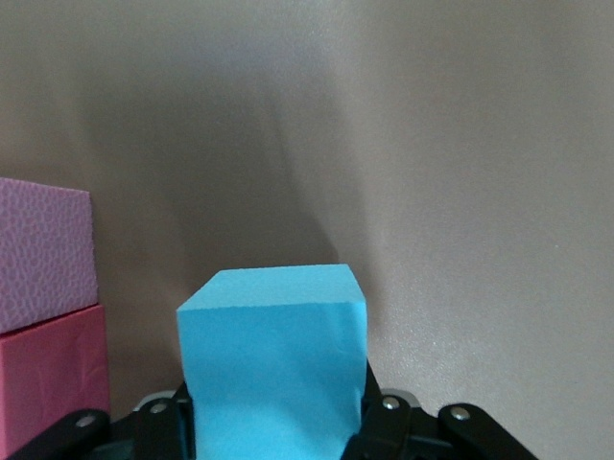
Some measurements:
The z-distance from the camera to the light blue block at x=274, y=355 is 12 cm.
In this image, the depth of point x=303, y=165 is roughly 19 cm.
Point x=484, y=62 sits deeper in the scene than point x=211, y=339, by 7 cm.
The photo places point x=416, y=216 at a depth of 19 cm.
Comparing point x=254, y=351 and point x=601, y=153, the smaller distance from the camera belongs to point x=254, y=351.
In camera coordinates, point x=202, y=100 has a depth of 19 cm.
